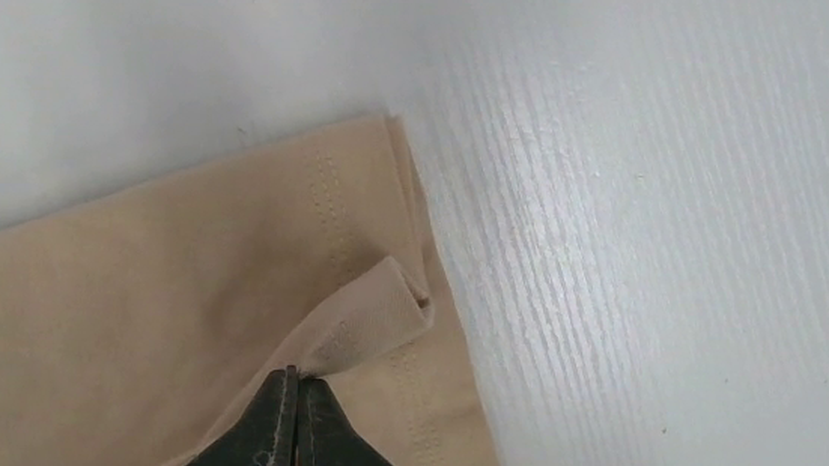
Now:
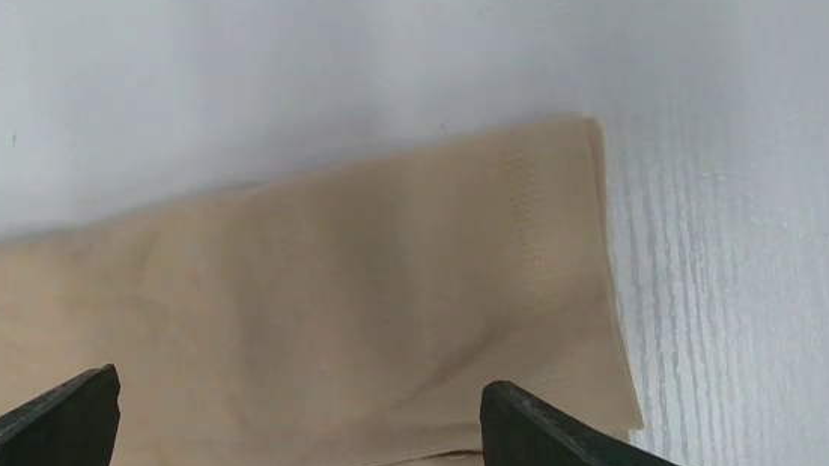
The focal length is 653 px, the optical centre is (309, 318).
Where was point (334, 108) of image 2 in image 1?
[120, 129]
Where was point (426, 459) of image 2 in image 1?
out of view
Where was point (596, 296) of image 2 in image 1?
[435, 280]
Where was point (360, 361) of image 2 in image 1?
[213, 394]
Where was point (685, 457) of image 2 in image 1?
[549, 418]
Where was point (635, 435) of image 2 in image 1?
[499, 407]
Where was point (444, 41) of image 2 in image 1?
[223, 35]
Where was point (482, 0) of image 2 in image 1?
out of view
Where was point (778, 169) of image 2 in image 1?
[582, 119]
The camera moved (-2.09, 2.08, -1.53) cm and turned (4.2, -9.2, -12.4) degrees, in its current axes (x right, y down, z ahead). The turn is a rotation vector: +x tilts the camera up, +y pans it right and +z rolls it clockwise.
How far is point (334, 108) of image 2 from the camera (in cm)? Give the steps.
Same point in image 1: (120, 129)
Lens distortion: small
With the camera's turn undone = (120, 129) rotated by (-4.2, 9.2, 12.4) degrees = (269, 161)
Parallax in x = 269 - 334 = -65 px
Pixels from centre = 269 - 309 = -40 px
Depth = (focal length × move right - pixels from centre × move ahead) / parallax = (653 × (-2.09) - (-40) × (-1.53)) / (-65) = (-1364.77 - 61.2) / (-65) = -1425.97 / (-65) = 21.9 cm
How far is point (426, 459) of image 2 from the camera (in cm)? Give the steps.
Same point in image 1: out of view, so can't triangulate
Estimated depth ≈ 21.7 cm
